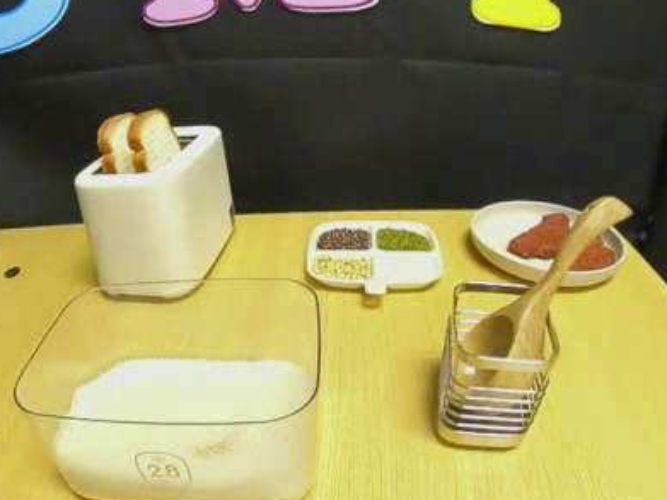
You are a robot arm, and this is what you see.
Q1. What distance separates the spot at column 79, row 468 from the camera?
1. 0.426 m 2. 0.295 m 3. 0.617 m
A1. 2.

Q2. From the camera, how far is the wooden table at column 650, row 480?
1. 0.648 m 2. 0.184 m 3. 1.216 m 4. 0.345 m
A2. 4.

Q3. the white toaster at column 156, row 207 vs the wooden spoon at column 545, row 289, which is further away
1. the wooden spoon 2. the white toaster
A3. 2.

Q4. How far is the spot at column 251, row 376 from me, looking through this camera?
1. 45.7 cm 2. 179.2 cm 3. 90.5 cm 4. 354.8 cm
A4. 1.

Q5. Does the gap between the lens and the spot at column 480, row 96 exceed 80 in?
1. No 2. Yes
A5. 1.

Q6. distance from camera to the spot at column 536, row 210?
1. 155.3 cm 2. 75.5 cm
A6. 2.

